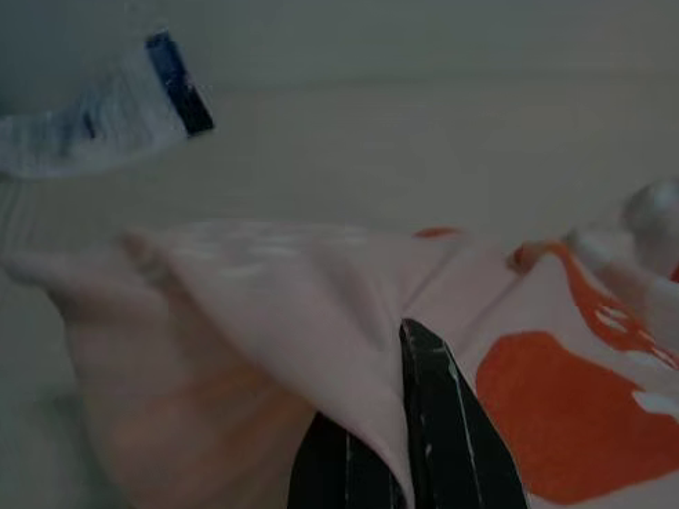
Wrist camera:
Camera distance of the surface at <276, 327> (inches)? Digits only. 3.9
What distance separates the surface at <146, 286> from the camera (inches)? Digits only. 6.2
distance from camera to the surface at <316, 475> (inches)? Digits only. 2.8
